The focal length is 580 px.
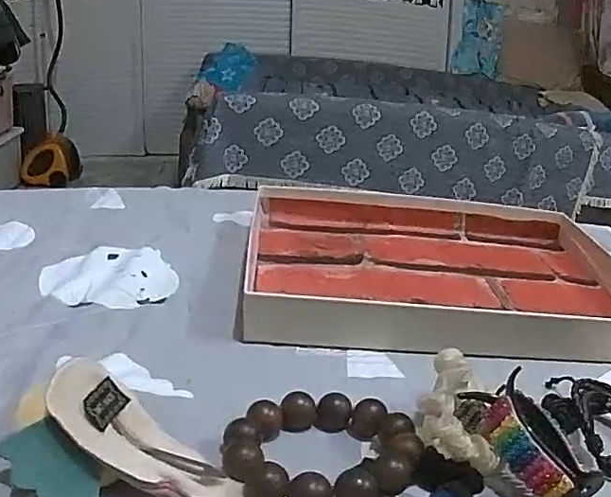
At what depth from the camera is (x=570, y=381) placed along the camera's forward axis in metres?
0.364

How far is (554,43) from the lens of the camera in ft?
11.942

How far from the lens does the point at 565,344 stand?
381 mm

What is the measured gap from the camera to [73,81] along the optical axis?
342.5 cm

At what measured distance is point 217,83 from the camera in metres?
2.681

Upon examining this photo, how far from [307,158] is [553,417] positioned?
57.32 inches

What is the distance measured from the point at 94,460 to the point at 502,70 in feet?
13.026

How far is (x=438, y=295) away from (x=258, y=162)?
4.229 ft

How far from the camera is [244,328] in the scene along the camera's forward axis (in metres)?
0.373

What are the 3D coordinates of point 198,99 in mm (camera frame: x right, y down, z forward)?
(-459, -671, 2524)

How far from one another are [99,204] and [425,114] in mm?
1321

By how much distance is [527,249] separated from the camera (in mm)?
585

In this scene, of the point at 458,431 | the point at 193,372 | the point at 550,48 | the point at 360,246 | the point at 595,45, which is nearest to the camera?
the point at 458,431

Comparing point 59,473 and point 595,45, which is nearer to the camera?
point 59,473

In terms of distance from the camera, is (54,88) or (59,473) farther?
(54,88)

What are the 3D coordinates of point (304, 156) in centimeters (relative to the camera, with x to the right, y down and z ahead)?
(0.1, -27.0, 171.1)

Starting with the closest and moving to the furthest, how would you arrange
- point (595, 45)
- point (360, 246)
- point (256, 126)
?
point (360, 246), point (256, 126), point (595, 45)

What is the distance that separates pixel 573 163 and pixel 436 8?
214.4 centimetres

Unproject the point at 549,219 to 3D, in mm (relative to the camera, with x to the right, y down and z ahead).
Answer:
(271, -38, 605)

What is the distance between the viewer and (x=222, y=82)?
8.914 ft

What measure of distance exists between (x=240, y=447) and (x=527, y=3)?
417.5cm

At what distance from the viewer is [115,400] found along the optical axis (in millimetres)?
255

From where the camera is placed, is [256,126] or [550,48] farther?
[550,48]
